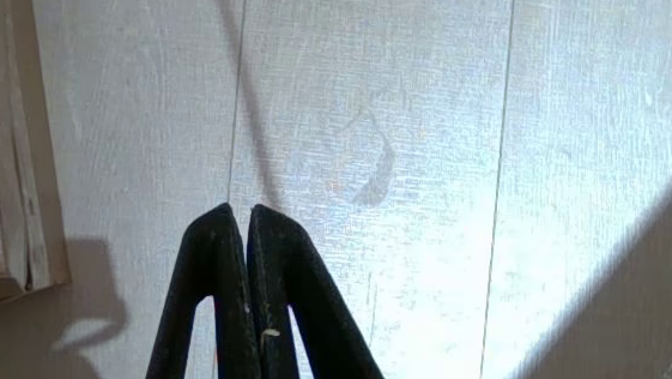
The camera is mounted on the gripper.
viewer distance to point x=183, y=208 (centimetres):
62
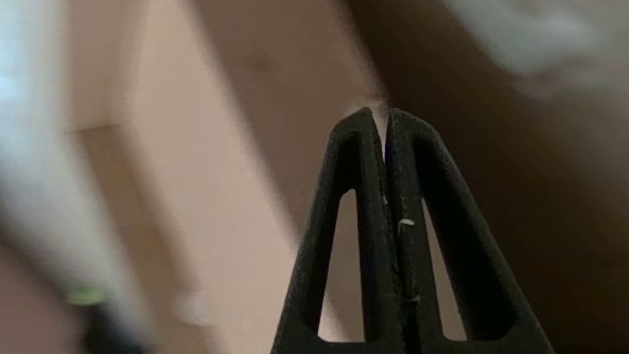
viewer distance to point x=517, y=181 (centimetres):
30
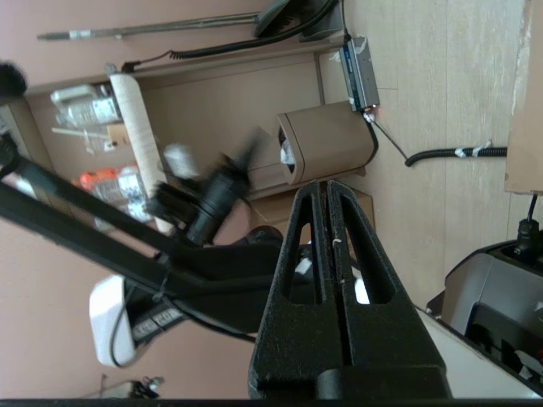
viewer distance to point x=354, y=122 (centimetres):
130
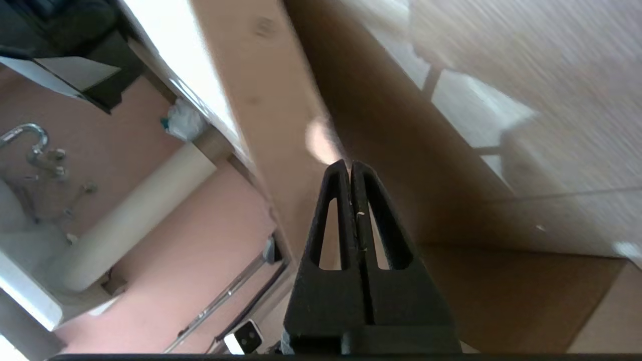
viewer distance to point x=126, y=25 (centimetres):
88
